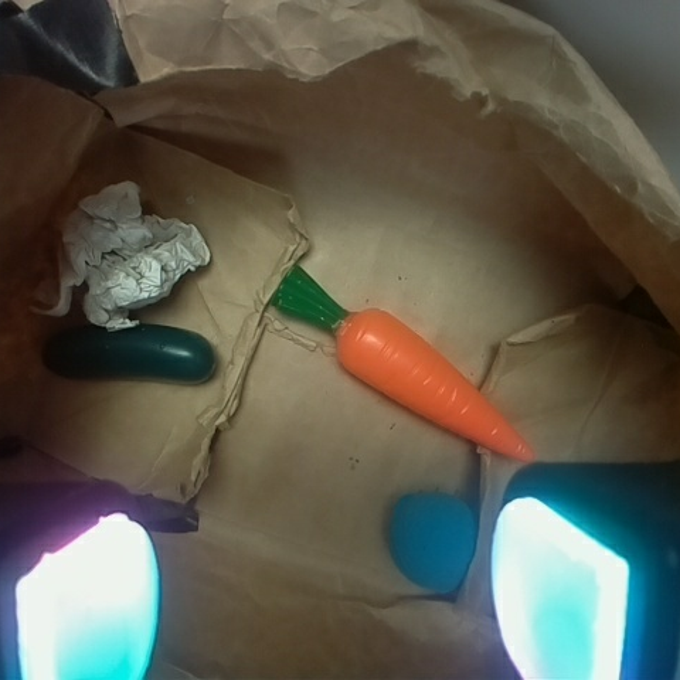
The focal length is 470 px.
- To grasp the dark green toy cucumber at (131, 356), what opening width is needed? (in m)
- 0.021 meters
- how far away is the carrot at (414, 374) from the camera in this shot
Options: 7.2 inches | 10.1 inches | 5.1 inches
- 7.2 inches
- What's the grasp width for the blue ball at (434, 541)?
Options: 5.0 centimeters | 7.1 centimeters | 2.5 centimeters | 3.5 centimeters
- 3.5 centimeters
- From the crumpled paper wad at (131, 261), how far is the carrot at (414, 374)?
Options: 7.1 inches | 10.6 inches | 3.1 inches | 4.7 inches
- 4.7 inches
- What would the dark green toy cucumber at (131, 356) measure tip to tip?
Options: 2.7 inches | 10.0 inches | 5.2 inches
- 2.7 inches
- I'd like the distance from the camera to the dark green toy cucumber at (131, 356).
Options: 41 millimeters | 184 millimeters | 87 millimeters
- 184 millimeters
